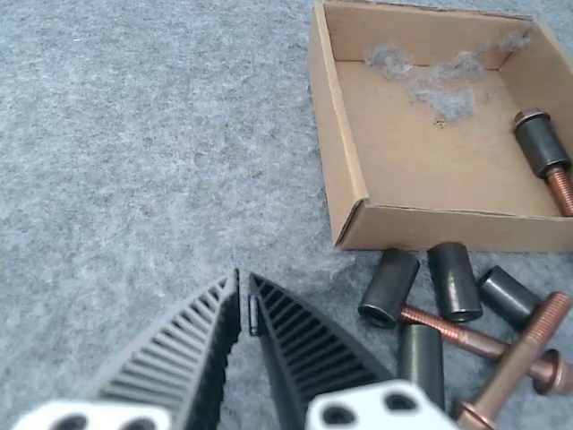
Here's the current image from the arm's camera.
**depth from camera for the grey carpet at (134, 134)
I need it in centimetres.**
22.5

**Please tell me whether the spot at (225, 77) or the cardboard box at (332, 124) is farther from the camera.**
spot at (225, 77)

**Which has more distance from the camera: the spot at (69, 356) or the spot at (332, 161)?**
spot at (332, 161)

